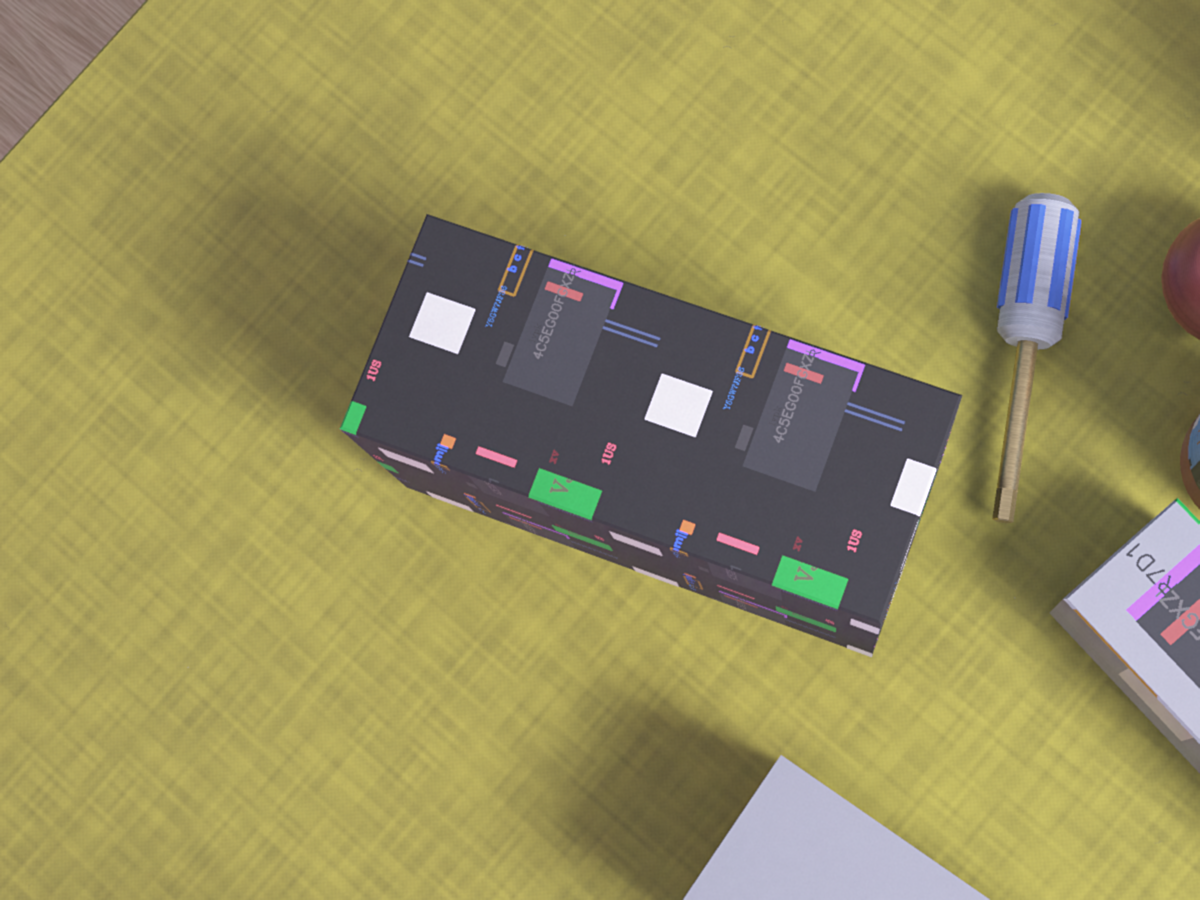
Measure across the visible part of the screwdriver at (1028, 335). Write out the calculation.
Real span ≈ 10.5 cm
Edge pixels: (1002, 522), (1049, 194)
Span in pixels = sqrt((1049 - 1002)^2 + (522 - 194)^2) = 331 px
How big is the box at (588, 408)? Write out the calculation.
Real span ≈ 15.9 cm
Edge pixels: (378, 334), (917, 526)
Span in pixels = sqrt((917 - 378)^2 + (526 - 334)^2) = 572 px
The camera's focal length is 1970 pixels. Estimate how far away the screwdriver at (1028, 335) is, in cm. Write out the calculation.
Distance = focal length * real span / span in pixels = 1970 * 10.5 / 331 = 62.5 cm
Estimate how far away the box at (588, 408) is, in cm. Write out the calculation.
Distance = focal length * real span / span in pixels = 1970 * 15.9 / 572 = 54.8 cm
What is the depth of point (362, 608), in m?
0.64
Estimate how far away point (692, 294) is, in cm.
64.8
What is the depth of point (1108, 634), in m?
0.57
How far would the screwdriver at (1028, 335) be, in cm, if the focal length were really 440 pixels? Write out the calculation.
Distance = focal length * real span / span in pixels = 440 * 10.5 / 331 = 14.0 cm
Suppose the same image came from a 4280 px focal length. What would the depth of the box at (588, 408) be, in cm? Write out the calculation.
Distance = focal length * real span / span in pixels = 4280 * 15.9 / 572 = 119.0 cm
